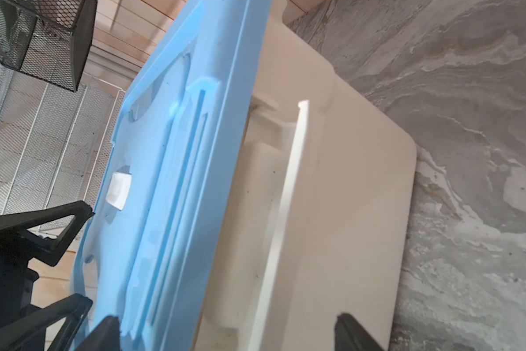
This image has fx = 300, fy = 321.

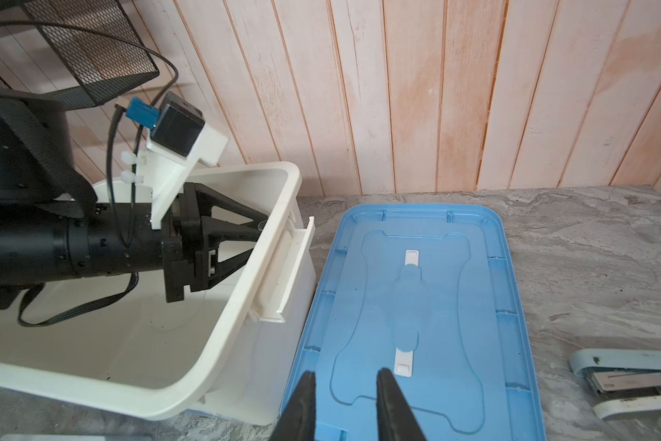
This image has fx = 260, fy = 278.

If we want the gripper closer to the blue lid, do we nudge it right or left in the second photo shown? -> right
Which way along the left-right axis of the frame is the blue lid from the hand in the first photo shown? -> left
